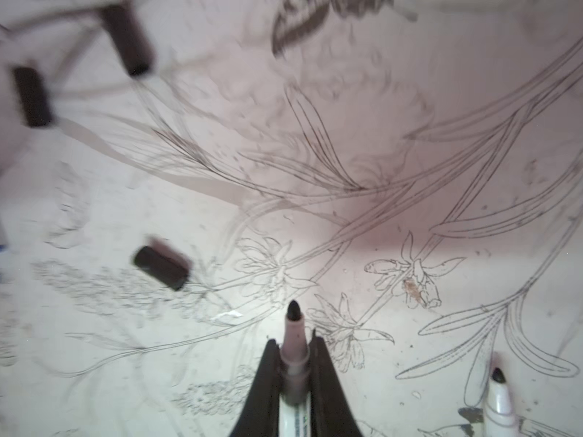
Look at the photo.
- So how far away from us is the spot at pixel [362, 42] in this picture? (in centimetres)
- About 11.2 centimeters
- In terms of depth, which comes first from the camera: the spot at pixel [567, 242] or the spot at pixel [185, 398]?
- The spot at pixel [567, 242]
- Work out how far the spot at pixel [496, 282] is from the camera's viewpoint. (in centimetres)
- About 11.9 centimeters
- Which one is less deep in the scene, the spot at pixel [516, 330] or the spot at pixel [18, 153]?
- The spot at pixel [516, 330]
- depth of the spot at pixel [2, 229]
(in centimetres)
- About 20.4 centimeters
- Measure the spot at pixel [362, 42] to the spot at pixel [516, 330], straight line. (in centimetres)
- About 14.9 centimeters
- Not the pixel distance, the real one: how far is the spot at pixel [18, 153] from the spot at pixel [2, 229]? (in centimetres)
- About 6.8 centimeters
